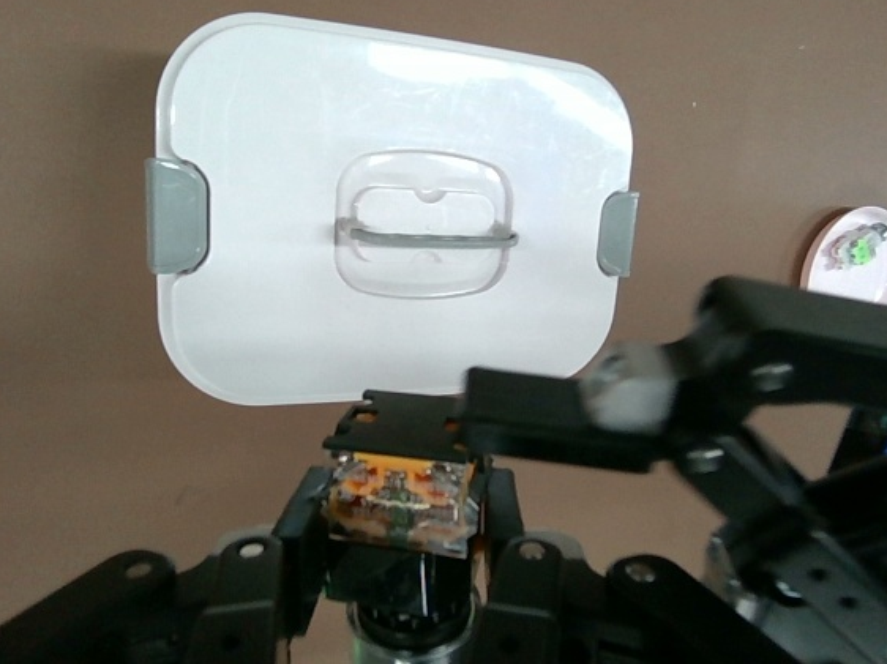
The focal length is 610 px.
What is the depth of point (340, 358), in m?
0.399
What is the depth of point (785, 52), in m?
0.678
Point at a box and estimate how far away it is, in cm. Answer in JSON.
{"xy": [251, 272], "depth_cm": 36.6}
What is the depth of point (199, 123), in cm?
34.1
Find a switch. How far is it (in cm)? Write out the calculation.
Location: (406, 494)
Opposite edges: (328, 496), (477, 512)
Size in pixels = √((477 − 328)² + (512 − 496)²) = 150 px
Physical size ≈ 3.2 cm
Depth = focal length × physical size / size in pixels = 610 × 3.2 / 150 = 13.0 cm
